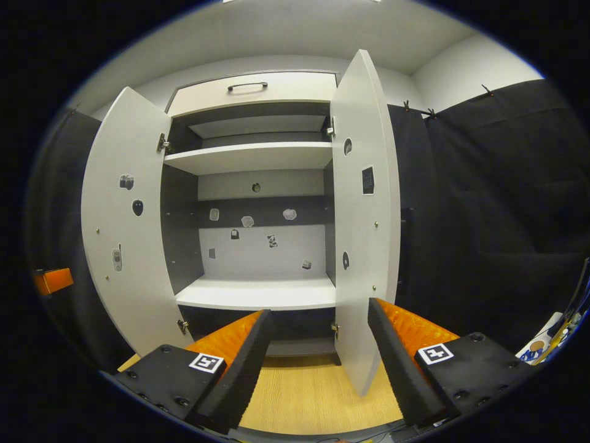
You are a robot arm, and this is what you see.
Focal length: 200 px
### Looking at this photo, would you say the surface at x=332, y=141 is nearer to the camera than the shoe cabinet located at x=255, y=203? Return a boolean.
true

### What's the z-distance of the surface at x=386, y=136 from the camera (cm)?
Maybe 17.9 cm.

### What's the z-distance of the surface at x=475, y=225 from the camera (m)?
Around 0.625 m.

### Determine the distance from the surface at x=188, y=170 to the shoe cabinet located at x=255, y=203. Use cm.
I get 27.3 cm.

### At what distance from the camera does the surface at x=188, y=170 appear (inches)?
21.5 in from the camera.

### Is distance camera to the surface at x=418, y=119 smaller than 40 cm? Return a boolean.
false

